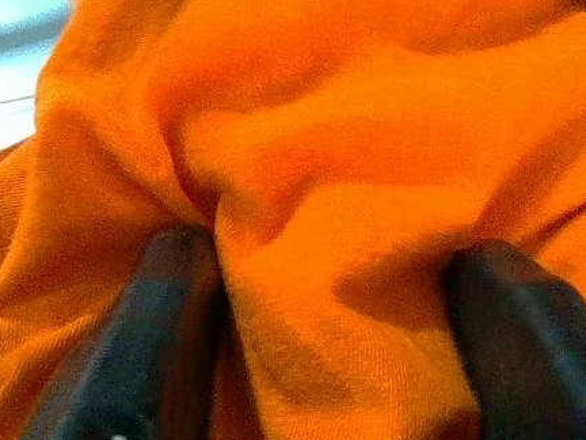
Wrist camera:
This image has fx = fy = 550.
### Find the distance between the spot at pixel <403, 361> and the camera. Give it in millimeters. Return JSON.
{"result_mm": 76}

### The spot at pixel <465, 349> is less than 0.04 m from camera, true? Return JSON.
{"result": false}

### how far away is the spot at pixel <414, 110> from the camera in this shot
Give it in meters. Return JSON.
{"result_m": 0.085}

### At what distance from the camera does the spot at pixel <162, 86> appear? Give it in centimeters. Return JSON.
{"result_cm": 8.7}

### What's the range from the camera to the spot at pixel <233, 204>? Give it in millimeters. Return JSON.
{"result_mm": 84}

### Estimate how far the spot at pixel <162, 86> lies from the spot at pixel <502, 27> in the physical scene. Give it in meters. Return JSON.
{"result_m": 0.058}

